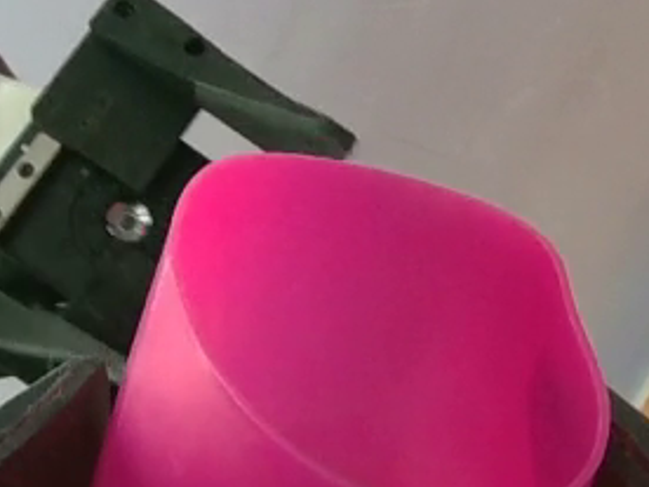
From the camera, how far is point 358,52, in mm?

694

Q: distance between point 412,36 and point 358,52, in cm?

4.4

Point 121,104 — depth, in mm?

338

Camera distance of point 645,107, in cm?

76.0

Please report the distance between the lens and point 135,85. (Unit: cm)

34.0

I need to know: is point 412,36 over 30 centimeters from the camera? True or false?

True.

